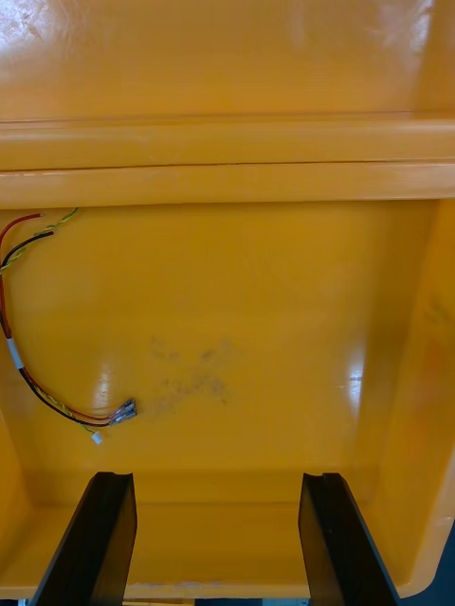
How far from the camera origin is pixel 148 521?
315 millimetres

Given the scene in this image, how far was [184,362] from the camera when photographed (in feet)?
0.865

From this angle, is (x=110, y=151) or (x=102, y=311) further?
(x=102, y=311)

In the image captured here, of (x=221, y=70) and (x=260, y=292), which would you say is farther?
(x=260, y=292)

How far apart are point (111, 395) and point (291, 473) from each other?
163 mm

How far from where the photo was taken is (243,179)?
0.151 meters

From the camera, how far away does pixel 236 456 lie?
303 millimetres

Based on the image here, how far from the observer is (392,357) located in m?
0.263

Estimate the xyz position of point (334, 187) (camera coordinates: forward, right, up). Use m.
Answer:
(0.152, 0.047, 0.047)

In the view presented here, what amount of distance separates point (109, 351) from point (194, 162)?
0.518 feet

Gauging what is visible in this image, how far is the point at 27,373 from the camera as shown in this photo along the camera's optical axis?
264 millimetres

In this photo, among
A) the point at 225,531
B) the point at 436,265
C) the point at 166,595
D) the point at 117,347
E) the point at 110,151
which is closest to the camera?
the point at 110,151

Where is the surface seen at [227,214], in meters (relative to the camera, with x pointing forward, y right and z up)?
(0.221, 0.005, 0.052)

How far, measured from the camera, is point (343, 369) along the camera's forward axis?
0.879 feet

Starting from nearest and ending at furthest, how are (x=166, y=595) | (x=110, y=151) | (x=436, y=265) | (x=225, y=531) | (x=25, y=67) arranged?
(x=110, y=151), (x=25, y=67), (x=436, y=265), (x=166, y=595), (x=225, y=531)

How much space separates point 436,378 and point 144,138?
0.700 ft

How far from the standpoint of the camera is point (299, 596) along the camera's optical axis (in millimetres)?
276

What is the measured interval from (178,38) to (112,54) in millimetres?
34

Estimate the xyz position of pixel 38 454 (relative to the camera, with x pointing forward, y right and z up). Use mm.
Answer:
(303, -148, -124)

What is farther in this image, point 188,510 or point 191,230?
point 188,510

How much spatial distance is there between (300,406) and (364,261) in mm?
118

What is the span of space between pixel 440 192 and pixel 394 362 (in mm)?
145

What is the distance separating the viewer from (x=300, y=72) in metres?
0.190
